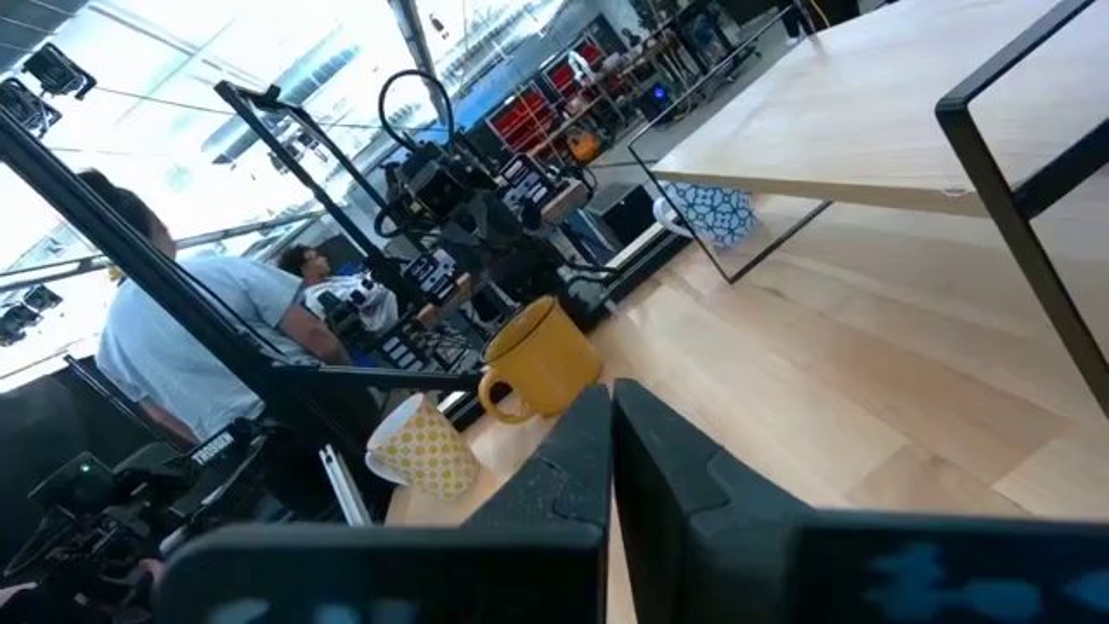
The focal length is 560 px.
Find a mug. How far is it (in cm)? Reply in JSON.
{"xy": [418, 451], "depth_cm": 60.1}
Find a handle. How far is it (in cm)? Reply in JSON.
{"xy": [491, 378], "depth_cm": 61.8}
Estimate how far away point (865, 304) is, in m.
0.41
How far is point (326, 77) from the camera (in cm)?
423.4
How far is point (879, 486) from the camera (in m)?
0.29
